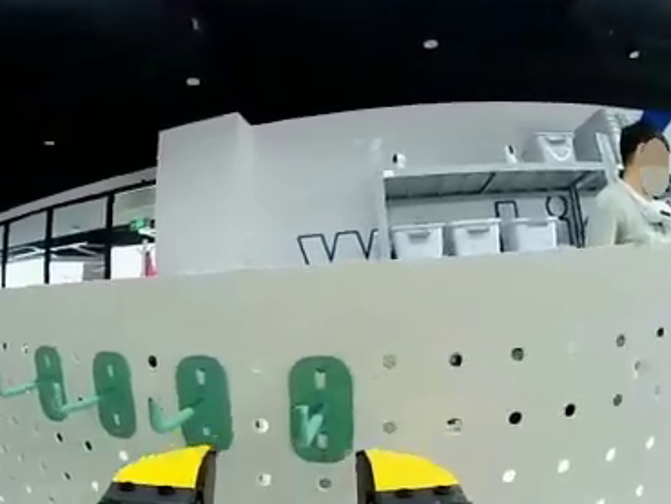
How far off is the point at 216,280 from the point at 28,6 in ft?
8.463

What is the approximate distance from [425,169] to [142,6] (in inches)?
76.41

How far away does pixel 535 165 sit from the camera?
2.116 m

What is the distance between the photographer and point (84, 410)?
6.18 inches

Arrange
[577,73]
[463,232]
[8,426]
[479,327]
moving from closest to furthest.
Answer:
[479,327] → [8,426] → [463,232] → [577,73]

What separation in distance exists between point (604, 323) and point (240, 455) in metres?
0.165

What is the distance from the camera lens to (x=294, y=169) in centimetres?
281.2

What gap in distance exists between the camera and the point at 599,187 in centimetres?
239.9

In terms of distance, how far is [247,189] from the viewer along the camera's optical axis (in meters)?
2.779

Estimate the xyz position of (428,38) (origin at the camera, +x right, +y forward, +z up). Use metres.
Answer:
(0.661, 2.220, 1.403)

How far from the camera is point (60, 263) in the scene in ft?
11.799

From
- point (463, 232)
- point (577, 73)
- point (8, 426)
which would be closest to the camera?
point (8, 426)

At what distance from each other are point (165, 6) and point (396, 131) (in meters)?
1.813

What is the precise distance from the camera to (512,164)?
210.5 cm

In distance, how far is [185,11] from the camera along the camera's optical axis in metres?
1.861

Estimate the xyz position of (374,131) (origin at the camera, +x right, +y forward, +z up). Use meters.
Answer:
(0.308, 2.778, 0.900)

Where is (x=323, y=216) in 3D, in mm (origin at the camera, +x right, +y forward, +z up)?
(-81, 2720, 250)

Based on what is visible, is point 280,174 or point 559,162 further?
point 280,174

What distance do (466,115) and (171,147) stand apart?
2.348 metres

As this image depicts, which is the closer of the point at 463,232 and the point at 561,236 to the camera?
the point at 463,232

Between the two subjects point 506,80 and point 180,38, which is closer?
point 180,38

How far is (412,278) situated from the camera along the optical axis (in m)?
0.144

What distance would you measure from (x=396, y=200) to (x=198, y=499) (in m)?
2.533
